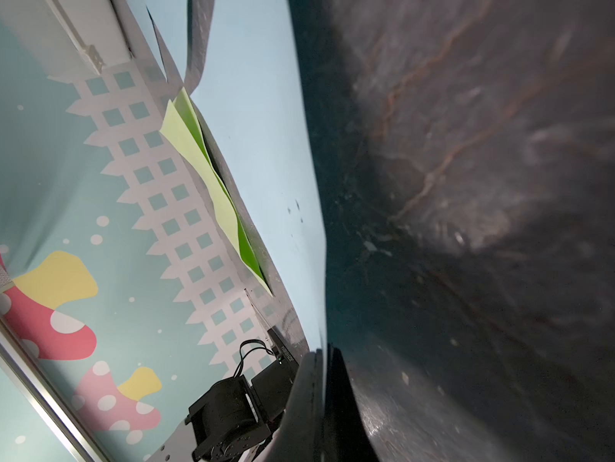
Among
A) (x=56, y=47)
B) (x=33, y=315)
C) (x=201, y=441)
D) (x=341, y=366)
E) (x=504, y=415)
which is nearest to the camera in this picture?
(x=504, y=415)

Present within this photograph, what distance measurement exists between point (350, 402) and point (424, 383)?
0.032 m

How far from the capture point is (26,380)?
516mm

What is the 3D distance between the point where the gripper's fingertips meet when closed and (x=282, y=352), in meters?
0.363

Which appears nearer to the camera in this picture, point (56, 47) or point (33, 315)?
point (56, 47)

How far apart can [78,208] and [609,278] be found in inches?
28.43

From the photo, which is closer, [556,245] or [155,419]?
[556,245]

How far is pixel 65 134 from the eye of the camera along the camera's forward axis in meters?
0.528

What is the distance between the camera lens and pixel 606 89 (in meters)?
0.025

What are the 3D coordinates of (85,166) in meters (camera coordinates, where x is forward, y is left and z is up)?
(0.546, 0.453, 0.124)

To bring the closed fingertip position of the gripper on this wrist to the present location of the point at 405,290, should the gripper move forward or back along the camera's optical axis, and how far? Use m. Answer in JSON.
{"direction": "back", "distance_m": 0.024}

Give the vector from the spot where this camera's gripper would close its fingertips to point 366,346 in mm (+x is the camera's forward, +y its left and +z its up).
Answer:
(22, -22, -1)

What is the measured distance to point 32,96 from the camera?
19.84 inches

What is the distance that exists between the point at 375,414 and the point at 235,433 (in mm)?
271

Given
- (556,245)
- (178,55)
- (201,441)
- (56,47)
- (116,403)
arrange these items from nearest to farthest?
(556,245)
(178,55)
(201,441)
(56,47)
(116,403)

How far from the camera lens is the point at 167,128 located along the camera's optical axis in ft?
0.998

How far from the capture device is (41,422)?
547 millimetres

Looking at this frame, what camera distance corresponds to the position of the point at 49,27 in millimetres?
378

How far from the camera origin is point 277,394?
1.258 ft

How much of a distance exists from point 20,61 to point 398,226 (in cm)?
75.9

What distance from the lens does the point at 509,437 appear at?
0.062 m

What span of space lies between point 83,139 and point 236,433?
588mm

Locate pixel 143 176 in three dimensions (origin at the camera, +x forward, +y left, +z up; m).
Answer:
(0.590, 0.364, 0.113)

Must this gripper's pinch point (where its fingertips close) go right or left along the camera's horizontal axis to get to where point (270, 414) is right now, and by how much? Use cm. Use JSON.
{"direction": "left", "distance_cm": 5.6}

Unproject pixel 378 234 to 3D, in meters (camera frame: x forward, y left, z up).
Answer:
(0.072, -0.020, -0.001)

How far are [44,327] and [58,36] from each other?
1.621 feet

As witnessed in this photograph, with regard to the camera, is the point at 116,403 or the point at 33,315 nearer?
the point at 33,315
